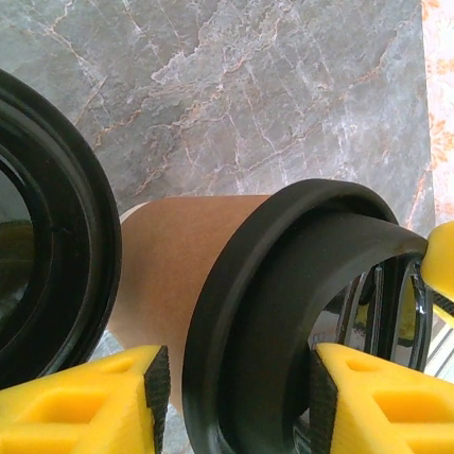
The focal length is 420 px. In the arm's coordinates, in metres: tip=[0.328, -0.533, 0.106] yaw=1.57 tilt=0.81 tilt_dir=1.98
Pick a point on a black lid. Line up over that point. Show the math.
Black lid: pixel (7, 227)
Where the gripper would land: (235, 364)
Offset right in the picture ≈ -0.031 m
Offset up in the picture ≈ 0.029 m
Picture right, in the arm's axes = (cos(yaw), sin(yaw)) = (cos(1.57), sin(1.57)) = (0.001, 1.000)
Picture up, in the arm's axes = (-sin(yaw), cos(yaw)) = (-1.000, 0.001)
Move = offset right × picture right + offset up × picture up = -0.031 × (0.001, 1.000) + 0.029 × (-1.000, 0.001) = (-0.029, -0.031) m
New position = tip + move = (0.328, -0.533) + (-0.029, -0.031) = (0.299, -0.564) m
Distance to move = √((-0.029)² + (-0.031)²) = 0.042 m
Lined up before the move (within 0.02 m)? 0.042 ≥ 0.02, so no
